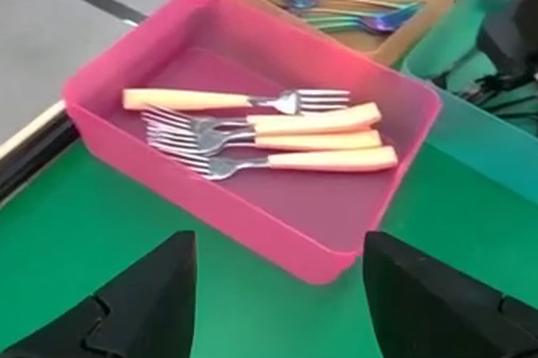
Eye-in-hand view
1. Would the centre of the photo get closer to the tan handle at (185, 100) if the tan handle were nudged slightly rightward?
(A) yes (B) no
A
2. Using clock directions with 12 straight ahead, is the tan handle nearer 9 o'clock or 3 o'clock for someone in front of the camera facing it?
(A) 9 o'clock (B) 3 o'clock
B
